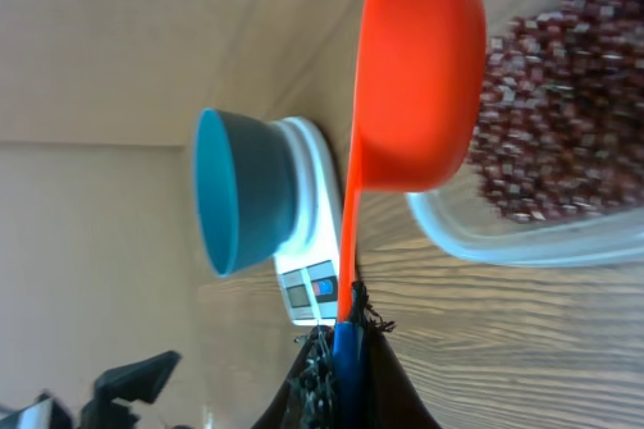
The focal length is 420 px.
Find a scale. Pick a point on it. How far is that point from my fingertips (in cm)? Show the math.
Where the fingertips would meet: at (358, 349), depth ≈ 9.5 cm
Scale: at (306, 256), depth ≈ 42.4 cm
Ahead = object depth - fingertip depth = 42.4 - 9.5 = 32.9 cm
Right of the fingertips ≈ -5.3 cm
Down from the fingertips ≈ 2.6 cm
Total distance = √(ahead² + right² + down²) = √(32.9² + (-5.3)² + 2.6²) = 33.4 cm
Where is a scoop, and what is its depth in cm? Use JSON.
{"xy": [420, 55], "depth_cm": 9.5}
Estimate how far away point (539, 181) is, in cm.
18.2
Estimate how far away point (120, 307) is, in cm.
100.5
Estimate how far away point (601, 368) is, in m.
0.198
